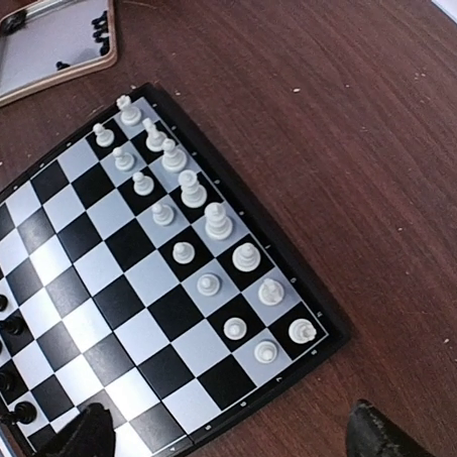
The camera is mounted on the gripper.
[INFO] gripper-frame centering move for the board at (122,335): left by 7.7 centimeters and down by 7.5 centimeters
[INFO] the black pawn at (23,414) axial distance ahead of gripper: 8.3 centimeters
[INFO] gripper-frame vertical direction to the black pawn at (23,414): down
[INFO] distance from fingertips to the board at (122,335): 16.9 centimeters
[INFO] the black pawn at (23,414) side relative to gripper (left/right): left
